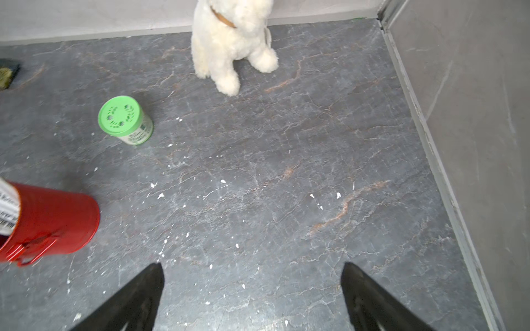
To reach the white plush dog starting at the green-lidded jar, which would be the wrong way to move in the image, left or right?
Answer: left
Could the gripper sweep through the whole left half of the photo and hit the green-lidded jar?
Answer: yes
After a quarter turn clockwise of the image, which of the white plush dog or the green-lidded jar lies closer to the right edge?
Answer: the white plush dog
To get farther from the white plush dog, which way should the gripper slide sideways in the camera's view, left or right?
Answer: right
